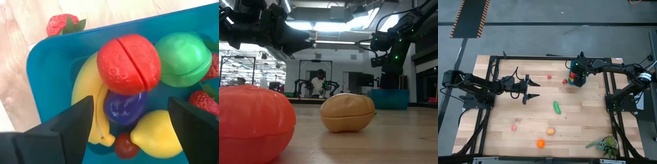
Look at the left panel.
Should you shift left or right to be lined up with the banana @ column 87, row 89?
Going by the photo, left.
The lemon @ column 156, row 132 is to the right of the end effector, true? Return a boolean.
True
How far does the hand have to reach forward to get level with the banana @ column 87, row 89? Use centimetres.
1.8 centimetres along the approach axis.
